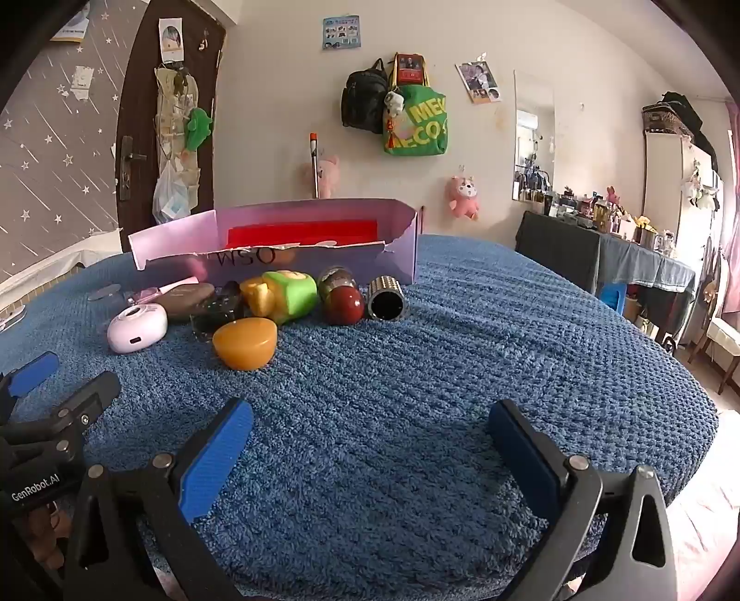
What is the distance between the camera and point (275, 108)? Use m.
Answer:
Looks like 1.148 m.
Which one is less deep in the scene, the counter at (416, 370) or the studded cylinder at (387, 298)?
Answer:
Should be the counter.
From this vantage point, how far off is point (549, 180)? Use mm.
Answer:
Roughly 1331 mm.
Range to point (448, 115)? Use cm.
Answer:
118.5 cm.
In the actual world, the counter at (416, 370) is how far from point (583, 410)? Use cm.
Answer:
My estimate is 9.1 cm.
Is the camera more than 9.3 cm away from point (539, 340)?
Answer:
yes
